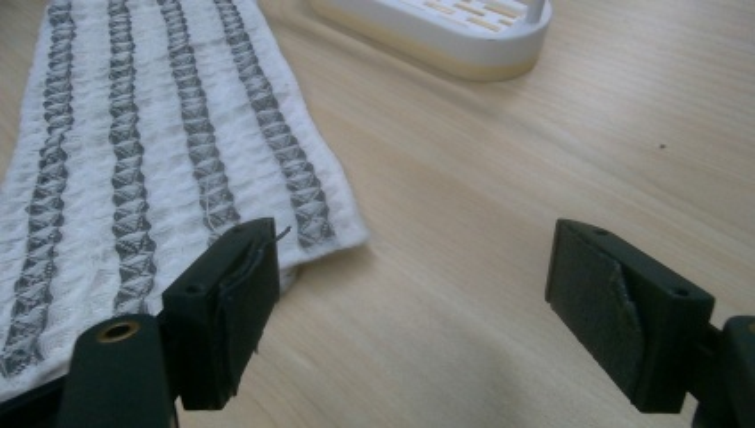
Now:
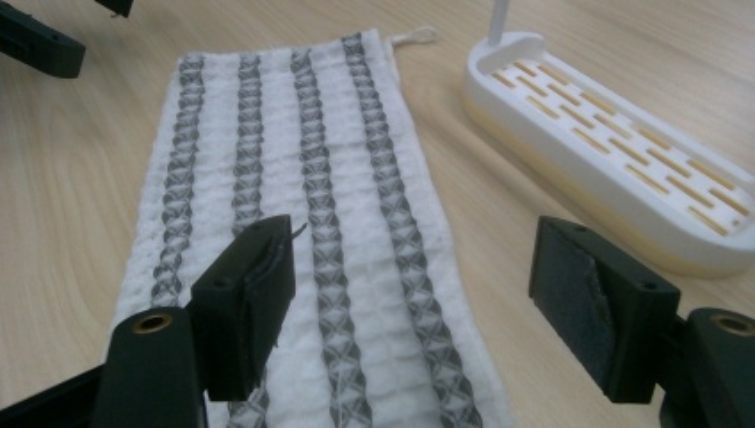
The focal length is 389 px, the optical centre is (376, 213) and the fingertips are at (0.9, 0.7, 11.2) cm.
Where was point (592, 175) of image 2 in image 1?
[403, 18]
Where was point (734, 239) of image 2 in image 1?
[504, 32]
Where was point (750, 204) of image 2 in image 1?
[518, 10]
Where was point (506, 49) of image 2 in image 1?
out of view
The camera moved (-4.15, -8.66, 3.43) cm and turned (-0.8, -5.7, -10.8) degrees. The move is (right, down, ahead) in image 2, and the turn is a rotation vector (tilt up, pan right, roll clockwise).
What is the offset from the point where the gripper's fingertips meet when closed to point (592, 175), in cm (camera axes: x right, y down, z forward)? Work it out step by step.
Same point in image 1: (403, 18)
Lens distortion: small
Without the rotation = (403, 18) rotated by (0.8, 5.7, 10.8) degrees = (480, 20)
Disparity in y = 20 − 175 = -155 px
Pixels from centre = 20 − 213 = -193 px
Depth = (focal length × move down − pixels from centre × move ahead) / disparity = (389 × (-8.66) − (-193) × 3.43) / (-155) = (-3368.74 − (-661.99)) / (-155) = -2706.75 / (-155) = 17.5 cm
Right of the camera = (x − centre x) × depth / focal length = (592 − 376) × 17.5 / 389 = 9.7 cm
Down from the camera = (y − centre y) × depth / focal length = (175 − 213) × 17.5 / 389 = -1.7 cm
Offset = (right, down, depth) − fingertips = (9.7, -1.7, 17.5) − (0.9, 0.7, 11.2) = (8.8, -2.4, 6.3) cm
Between the fingers? no
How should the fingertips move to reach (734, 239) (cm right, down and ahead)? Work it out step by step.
Same point in image 1: (504, 32)
Lens distortion: small
Without the rotation = (504, 32) rotated by (0.8, 5.7, 10.8) degrees = (584, 50)
Disparity in y = 50 − 239 = -189 px
Pixels from centre = 50 − 213 = -163 px
Depth = (focal length × move down − pixels from centre × move ahead) / disparity = (389 × (-8.66) − (-163) × 3.43) / (-189) = (-3368.74 − (-559.09)) / (-189) = -2809.65 / (-189) = 14.9 cm
Right of the camera ≈ 13.9 cm
Down from the camera ≈ 1.0 cm
Offset = (right, down, depth) − fingertips = (13.9, 1.0, 14.9) − (0.9, 0.7, 11.2) = (13.0, 0.3, 3.7) cm
Between the fingers? no
